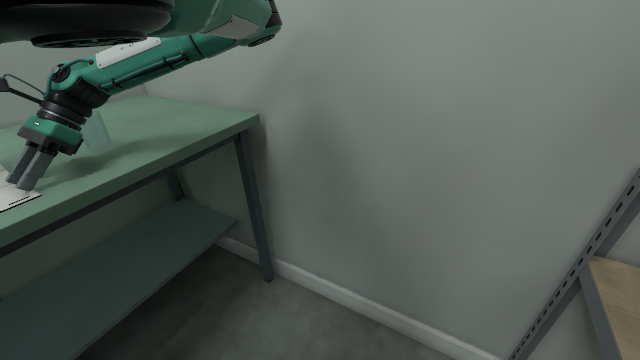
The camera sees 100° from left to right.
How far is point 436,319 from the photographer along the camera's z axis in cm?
93.4

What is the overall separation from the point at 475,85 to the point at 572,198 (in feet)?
1.03

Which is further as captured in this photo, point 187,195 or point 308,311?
point 187,195

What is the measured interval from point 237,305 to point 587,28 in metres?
1.33

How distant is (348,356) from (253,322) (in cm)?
39.8

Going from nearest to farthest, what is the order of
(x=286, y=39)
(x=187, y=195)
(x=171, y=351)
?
(x=286, y=39) < (x=171, y=351) < (x=187, y=195)

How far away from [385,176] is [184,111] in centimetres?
68.4

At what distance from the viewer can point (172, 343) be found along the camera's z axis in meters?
1.04

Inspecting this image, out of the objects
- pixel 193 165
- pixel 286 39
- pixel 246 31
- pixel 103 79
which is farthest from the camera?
pixel 193 165

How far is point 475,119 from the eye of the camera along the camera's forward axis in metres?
0.58

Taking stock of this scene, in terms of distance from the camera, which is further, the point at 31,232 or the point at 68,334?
the point at 68,334

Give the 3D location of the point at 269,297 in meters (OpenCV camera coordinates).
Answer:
(-0.224, 0.521, 1.192)

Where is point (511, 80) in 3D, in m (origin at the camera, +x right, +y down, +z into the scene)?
(0.371, -0.193, 0.520)

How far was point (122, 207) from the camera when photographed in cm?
115.7

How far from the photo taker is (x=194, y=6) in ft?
0.74

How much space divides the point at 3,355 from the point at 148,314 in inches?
17.36

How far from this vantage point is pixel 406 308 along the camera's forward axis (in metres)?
0.98

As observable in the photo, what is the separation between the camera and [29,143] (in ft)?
1.68

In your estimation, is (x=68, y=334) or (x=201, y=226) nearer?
(x=68, y=334)

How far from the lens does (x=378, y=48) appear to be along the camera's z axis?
24.01 inches

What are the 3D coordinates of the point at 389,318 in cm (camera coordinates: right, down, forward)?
(26.8, 53.5, 103.8)

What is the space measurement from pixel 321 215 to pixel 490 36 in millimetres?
687

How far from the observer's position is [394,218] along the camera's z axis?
2.675 feet
